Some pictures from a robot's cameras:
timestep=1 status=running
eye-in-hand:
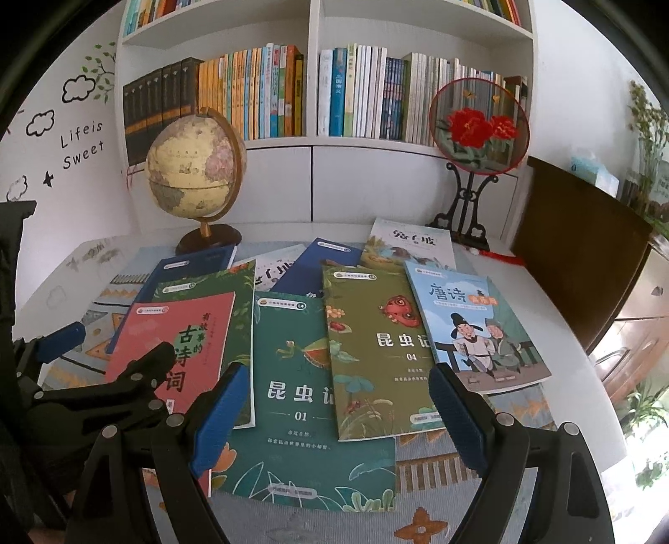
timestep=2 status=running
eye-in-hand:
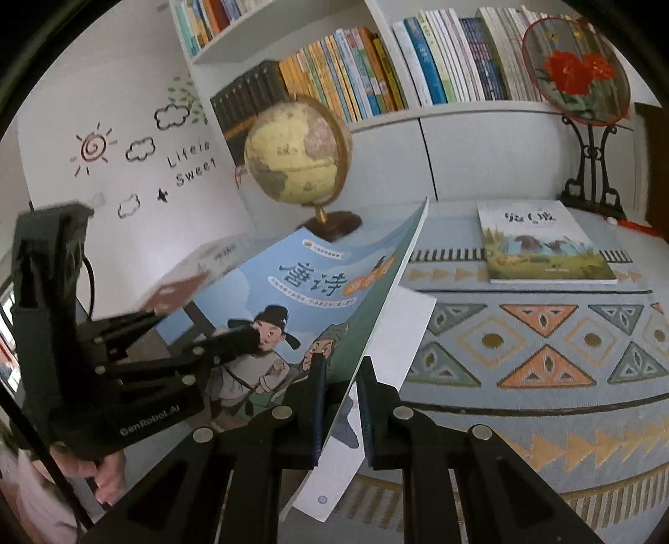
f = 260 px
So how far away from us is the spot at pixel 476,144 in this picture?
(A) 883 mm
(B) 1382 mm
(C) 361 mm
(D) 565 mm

(C) 361 mm

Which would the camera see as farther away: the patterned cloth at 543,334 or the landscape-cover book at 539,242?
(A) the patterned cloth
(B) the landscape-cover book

(B) the landscape-cover book

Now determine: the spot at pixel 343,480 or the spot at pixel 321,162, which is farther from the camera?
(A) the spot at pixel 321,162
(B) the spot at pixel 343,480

(A) the spot at pixel 321,162

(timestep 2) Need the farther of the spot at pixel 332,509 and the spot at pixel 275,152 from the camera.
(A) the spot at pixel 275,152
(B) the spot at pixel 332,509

(A) the spot at pixel 275,152

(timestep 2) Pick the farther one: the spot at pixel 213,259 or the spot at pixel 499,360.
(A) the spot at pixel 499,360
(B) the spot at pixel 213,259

(B) the spot at pixel 213,259

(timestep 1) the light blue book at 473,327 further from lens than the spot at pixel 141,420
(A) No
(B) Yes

(B) Yes

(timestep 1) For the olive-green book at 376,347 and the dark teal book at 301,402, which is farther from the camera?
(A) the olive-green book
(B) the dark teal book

(A) the olive-green book

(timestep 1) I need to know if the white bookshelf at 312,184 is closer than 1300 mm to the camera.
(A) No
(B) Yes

(B) Yes

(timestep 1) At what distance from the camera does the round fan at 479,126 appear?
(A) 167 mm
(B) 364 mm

(B) 364 mm

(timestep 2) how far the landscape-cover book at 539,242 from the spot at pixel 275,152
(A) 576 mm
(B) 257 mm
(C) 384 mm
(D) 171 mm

(C) 384 mm

